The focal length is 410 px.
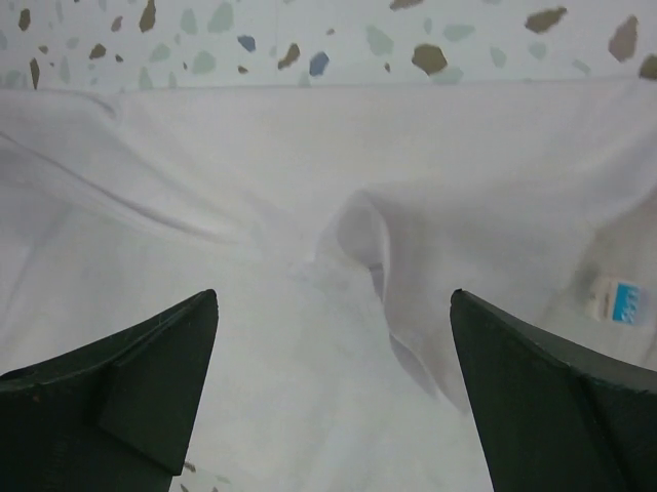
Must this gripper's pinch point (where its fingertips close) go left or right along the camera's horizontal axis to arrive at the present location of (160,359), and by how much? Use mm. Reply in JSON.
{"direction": "left", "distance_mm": 43}

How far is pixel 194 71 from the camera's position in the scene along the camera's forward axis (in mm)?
294

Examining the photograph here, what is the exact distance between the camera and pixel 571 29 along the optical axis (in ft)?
0.68

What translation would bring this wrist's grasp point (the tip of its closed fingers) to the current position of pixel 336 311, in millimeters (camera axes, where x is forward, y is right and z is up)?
(131, 1, -23)

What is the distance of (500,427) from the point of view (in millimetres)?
104

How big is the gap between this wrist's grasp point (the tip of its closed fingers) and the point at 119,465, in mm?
84

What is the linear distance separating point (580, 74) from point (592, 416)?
0.677 feet

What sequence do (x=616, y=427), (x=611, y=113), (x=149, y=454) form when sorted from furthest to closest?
(x=611, y=113), (x=149, y=454), (x=616, y=427)

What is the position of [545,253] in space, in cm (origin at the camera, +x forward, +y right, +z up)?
(22.8, 11.9, -0.1)

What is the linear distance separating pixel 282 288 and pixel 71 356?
20.8cm

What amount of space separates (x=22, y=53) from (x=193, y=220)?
0.757 feet

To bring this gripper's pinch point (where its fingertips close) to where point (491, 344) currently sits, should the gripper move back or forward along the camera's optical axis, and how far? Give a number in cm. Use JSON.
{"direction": "back", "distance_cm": 3.9}

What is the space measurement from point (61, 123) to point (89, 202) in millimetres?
74

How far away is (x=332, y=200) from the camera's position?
0.886ft

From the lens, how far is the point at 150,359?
0.10m

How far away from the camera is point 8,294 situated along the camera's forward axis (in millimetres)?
413

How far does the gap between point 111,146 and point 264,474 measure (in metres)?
0.30

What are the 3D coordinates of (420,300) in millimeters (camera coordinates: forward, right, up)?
(258, 53, -31)

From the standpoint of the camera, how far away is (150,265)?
336mm

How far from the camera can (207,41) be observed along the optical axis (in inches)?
11.27

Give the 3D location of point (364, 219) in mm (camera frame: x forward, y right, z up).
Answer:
(264, 18, 21)

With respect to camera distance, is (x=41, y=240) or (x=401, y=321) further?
(x=41, y=240)

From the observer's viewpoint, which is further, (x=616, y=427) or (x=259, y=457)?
(x=259, y=457)

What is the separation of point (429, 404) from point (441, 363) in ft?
0.10

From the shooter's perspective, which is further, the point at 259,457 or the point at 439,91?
the point at 259,457

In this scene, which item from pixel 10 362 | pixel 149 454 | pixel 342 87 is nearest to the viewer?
pixel 149 454

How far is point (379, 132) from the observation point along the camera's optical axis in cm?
25.2
